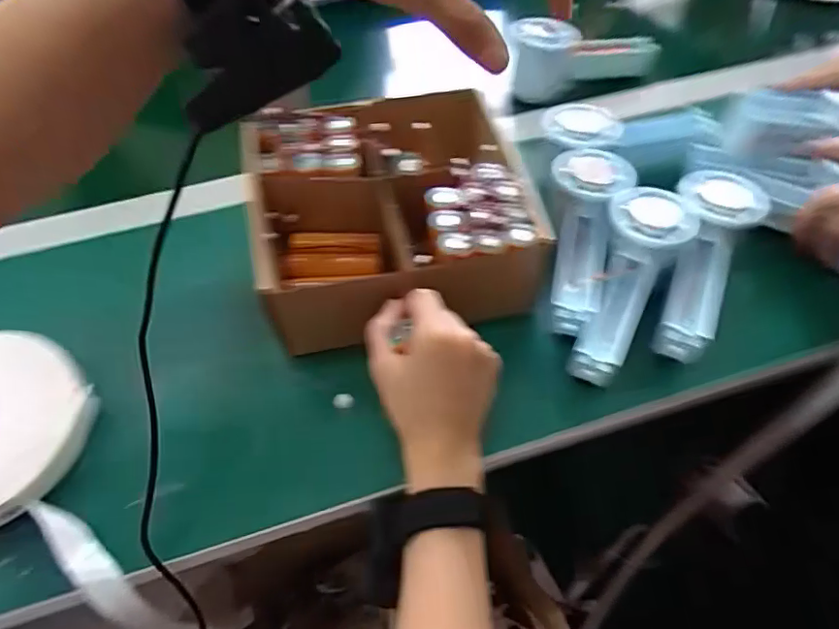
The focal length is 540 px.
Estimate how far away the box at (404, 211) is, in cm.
41.8
